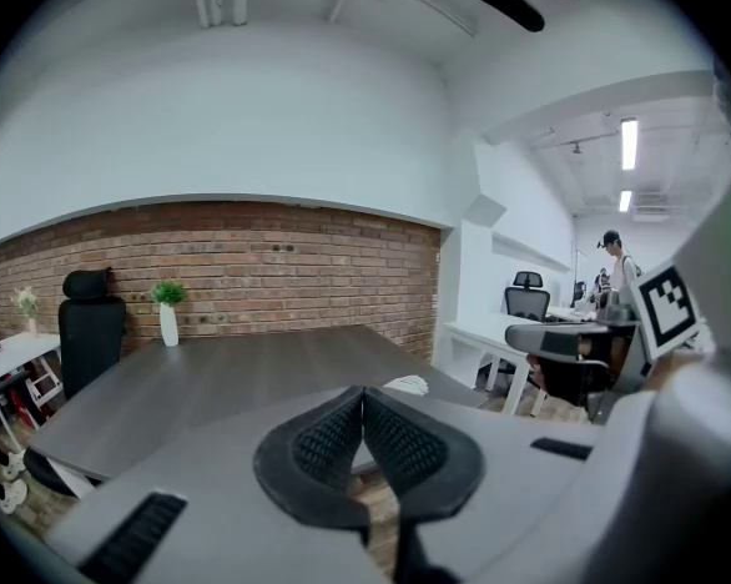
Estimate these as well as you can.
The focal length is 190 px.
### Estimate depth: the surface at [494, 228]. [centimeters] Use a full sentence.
From the viewpoint of this photo, the surface at [494, 228] is 152.1 cm away.

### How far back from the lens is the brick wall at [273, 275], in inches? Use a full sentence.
The brick wall at [273, 275] has a depth from the camera of 36.3 in.

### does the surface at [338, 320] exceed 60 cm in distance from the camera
Yes

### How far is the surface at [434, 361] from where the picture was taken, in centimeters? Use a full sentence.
From the lens, the surface at [434, 361] is about 147.7 cm away.

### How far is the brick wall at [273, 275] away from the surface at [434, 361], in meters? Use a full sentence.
In the real scene, the brick wall at [273, 275] and the surface at [434, 361] are separated by 1.373 m, point to point.

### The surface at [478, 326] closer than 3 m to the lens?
Yes

